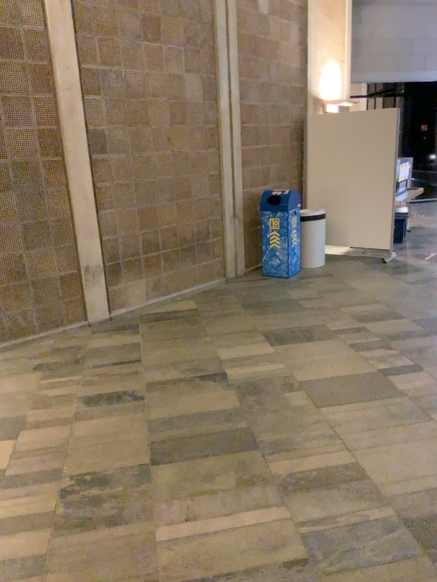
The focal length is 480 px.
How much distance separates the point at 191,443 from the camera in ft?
8.94

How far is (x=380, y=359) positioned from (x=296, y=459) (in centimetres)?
140

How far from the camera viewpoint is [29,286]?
13.9ft

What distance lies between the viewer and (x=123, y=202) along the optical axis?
185 inches

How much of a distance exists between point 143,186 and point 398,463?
3478 millimetres

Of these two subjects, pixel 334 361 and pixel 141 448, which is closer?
pixel 141 448

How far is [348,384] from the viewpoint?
10.7ft

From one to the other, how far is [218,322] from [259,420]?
1.67 m

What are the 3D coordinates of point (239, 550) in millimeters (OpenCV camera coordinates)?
(88, 1095, 1988)

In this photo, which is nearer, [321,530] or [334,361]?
[321,530]

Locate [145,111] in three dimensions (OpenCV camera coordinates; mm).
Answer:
(-706, -1702, 4738)

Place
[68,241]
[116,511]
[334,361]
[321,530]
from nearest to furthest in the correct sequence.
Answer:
[321,530]
[116,511]
[334,361]
[68,241]

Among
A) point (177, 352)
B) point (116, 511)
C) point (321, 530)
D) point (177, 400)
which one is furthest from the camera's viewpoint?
point (177, 352)

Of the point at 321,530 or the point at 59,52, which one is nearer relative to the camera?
the point at 321,530

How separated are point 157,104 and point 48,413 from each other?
3183mm

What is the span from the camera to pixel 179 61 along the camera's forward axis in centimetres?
495

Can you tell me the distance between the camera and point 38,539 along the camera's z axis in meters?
2.09

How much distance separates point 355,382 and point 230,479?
50.6 inches

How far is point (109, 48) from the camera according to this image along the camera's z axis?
433cm

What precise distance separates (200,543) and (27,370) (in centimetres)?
227

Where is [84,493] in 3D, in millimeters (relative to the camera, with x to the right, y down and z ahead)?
(-651, 1020, 2355)

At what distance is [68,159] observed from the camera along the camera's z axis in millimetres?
4227

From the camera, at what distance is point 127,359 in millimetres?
3848
